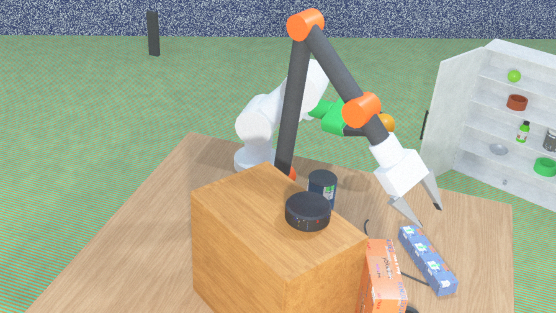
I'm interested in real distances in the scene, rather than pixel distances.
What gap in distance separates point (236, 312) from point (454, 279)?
50.0 cm

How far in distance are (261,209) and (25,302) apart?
162.6cm

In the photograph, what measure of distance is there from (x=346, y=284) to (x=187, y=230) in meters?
0.500

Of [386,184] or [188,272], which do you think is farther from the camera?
[188,272]

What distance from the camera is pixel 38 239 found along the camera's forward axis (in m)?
2.624

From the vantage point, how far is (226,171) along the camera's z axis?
5.440ft

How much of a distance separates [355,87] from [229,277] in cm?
43.5

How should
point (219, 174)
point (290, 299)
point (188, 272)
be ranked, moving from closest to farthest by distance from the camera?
1. point (290, 299)
2. point (188, 272)
3. point (219, 174)

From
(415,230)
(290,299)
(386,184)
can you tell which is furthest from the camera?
(415,230)

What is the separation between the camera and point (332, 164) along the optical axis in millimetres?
1717

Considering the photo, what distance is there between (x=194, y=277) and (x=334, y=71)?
52.7cm

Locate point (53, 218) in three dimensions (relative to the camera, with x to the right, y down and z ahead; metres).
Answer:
(-1.061, 0.291, 2.750)

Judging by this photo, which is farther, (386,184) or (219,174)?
(219,174)

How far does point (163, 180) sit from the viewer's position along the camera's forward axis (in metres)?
1.603

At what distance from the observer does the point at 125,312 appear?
121.1 cm

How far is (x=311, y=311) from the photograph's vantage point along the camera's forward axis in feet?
3.443

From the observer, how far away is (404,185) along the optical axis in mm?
1118

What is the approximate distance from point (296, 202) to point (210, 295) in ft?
0.990

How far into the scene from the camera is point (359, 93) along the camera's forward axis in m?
1.098

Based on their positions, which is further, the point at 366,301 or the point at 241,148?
the point at 241,148

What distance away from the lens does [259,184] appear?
1170mm

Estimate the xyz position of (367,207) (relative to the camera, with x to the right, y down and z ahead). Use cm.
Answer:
(23.7, 13.7, 155.5)

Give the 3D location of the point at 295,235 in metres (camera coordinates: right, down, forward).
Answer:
(0.032, 0.142, 1.048)
